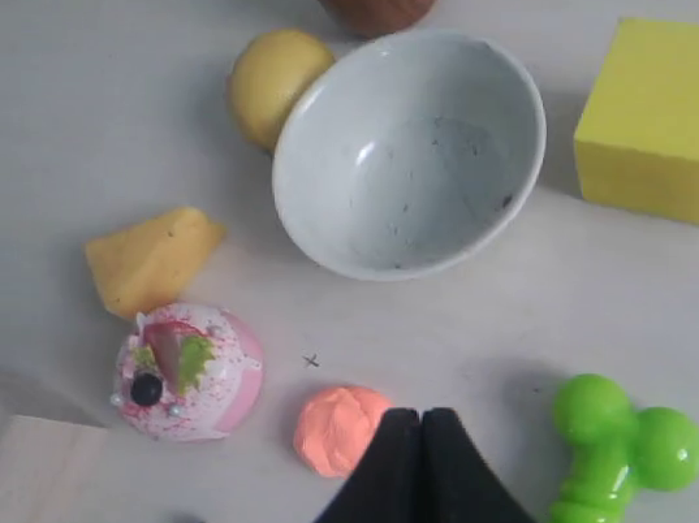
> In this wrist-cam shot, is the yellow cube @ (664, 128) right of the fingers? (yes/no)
Yes.
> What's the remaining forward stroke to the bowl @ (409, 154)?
About 23.4 cm.
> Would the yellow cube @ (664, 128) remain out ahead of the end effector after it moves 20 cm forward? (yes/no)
No.
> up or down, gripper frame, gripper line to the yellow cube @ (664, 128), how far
Up: 4.0 cm.
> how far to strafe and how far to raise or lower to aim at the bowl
Left: 0.2 cm, then up: 1.7 cm.
